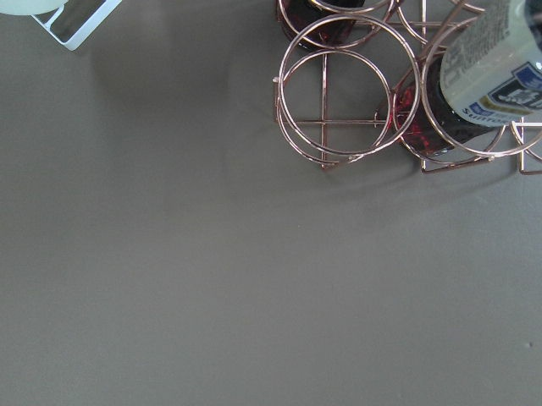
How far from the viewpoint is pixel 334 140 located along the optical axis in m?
0.356

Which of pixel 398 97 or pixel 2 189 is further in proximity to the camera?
pixel 2 189

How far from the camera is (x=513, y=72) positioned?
0.185 meters

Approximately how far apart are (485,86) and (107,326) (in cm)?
34.5

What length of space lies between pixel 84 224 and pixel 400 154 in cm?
29.3

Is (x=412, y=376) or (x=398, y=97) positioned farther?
(x=412, y=376)

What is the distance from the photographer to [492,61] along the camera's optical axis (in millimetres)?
191

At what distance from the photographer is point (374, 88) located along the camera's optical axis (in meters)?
0.356

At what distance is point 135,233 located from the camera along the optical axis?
35.6 cm

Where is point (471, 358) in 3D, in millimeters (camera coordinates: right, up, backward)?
(180, -138, -355)

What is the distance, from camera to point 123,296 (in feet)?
1.167

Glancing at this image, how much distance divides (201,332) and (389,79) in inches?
11.23

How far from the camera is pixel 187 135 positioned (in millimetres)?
356

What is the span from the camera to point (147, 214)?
356 mm

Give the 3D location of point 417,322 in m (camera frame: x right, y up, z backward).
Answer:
(0.131, -0.106, -0.355)

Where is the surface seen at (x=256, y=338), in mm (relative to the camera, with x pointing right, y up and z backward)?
(-14, -121, -355)

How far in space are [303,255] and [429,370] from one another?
0.153 m

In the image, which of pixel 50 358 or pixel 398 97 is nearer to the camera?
pixel 398 97

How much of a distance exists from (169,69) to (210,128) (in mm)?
64

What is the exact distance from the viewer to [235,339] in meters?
0.355

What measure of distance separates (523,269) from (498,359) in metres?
0.085
